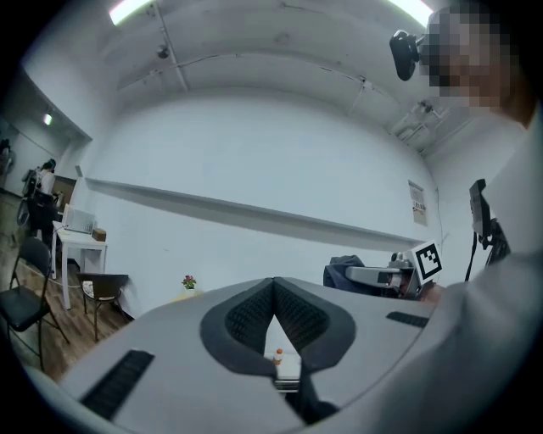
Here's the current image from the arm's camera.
[request] Which sits further from the lens, the point at x=369, y=286 or the point at x=361, y=246?
[reply] The point at x=361, y=246.
[request] Does the point at x=339, y=181 sit beyond the 80 cm mark from the camera?
[reply] Yes.
[request] How far is the point at x=299, y=156 from where the picture was taken?
[reply] 102.4 cm.
